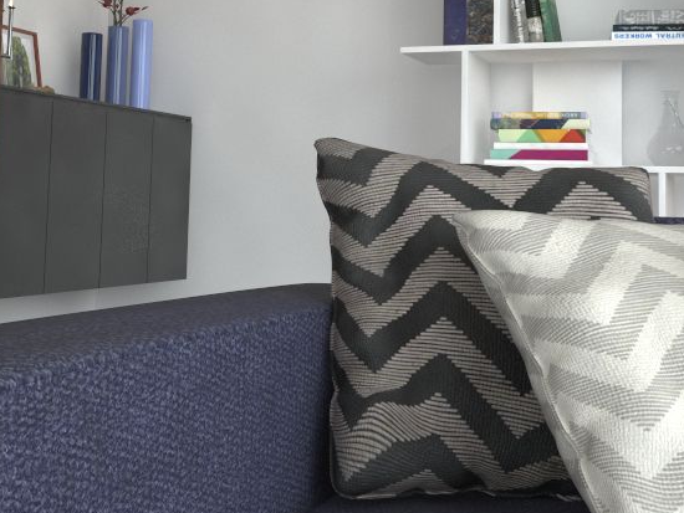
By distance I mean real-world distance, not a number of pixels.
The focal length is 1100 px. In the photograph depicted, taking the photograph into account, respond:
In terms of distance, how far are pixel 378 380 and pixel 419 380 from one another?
0.04 m

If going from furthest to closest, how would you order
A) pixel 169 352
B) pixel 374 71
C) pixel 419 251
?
1. pixel 374 71
2. pixel 419 251
3. pixel 169 352

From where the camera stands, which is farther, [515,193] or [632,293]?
[515,193]

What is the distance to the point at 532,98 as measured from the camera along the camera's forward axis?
11.4ft

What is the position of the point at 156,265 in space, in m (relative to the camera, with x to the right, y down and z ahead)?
(-0.63, 0.03, 3.75)

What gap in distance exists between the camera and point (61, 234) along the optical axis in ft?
10.6

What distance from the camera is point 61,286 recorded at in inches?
128

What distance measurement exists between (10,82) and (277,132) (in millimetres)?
928

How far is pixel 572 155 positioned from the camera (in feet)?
10.5

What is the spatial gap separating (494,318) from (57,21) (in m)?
2.97

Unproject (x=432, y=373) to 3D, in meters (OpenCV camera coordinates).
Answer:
(0.09, 0.12, 1.16)

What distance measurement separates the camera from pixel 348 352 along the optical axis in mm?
1189

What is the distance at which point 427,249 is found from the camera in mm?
1213

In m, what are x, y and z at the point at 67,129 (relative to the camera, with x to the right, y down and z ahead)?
(-0.82, -0.37, 3.22)

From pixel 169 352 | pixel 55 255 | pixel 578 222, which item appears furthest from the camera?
pixel 55 255

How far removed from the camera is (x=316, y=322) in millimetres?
1205

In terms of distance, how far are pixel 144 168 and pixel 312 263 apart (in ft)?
2.17

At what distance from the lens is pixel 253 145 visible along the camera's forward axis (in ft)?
12.7

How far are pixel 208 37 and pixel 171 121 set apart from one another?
370 millimetres

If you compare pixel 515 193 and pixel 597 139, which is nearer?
pixel 515 193

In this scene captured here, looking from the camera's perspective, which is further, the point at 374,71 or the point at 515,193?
the point at 374,71

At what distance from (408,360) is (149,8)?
3121 millimetres

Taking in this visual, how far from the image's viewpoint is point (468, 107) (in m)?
3.28
